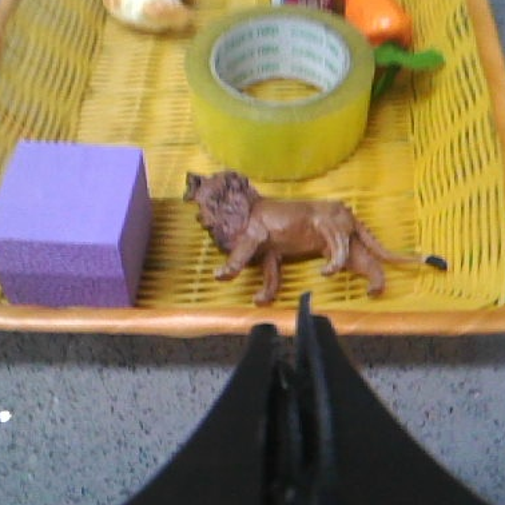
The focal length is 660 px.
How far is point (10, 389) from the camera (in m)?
0.316
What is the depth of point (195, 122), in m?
0.388
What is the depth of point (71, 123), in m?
0.413
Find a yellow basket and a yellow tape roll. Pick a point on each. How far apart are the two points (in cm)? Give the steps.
Yellow basket: pixel (434, 179), depth ≈ 36.5 cm
Yellow tape roll: pixel (298, 139), depth ≈ 35.6 cm
Offset across the image ≈ 7.9 cm
Depth offset = 36.5 − 35.6 = 0.9 cm
Total distance = √(offset across the image² + depth offset²) = √(7.9² + 0.9²) = 8.0 cm
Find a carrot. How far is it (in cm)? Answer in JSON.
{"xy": [372, 7], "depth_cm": 43.4}
